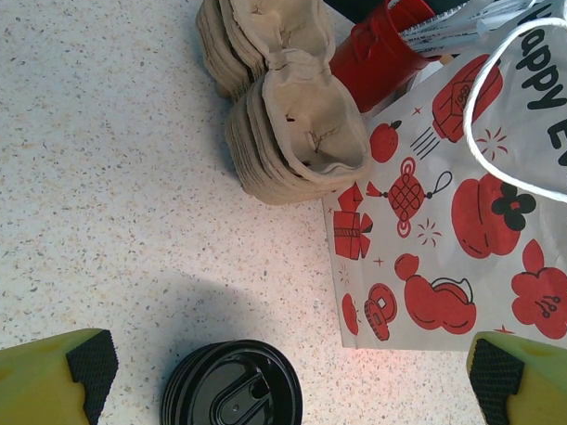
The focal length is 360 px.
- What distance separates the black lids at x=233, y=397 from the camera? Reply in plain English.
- 25 cm, roughly.
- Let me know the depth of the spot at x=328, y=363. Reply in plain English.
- 36 cm.
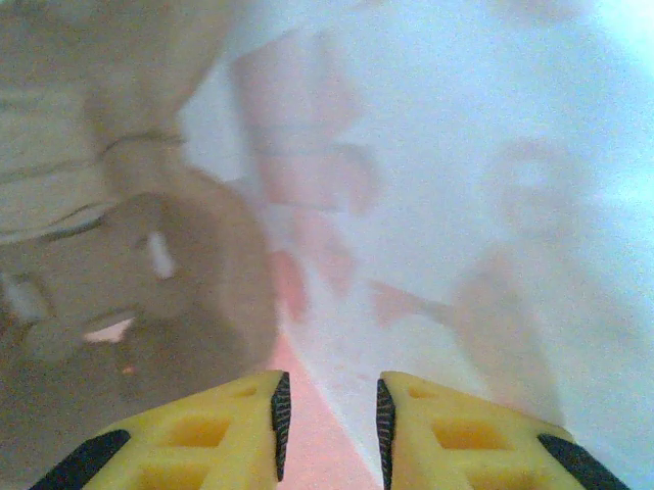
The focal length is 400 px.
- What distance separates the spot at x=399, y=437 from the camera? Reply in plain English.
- 7 cm, roughly.
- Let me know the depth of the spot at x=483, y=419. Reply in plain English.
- 7 cm.
